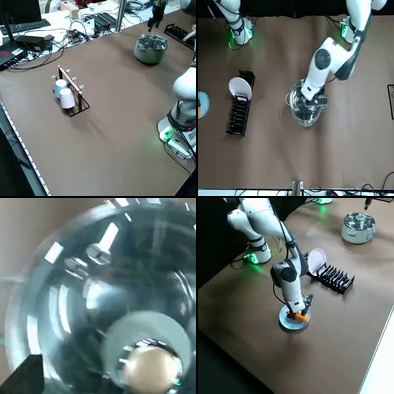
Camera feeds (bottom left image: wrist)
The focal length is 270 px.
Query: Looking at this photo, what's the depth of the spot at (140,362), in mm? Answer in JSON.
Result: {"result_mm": 179}
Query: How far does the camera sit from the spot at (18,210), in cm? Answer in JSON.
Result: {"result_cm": 35.1}
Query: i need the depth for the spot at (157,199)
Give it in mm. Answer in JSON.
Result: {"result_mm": 231}
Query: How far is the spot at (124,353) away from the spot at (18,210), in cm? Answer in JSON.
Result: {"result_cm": 25.4}
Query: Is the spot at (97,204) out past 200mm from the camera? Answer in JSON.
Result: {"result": true}
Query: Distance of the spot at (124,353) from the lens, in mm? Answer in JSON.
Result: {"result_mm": 184}
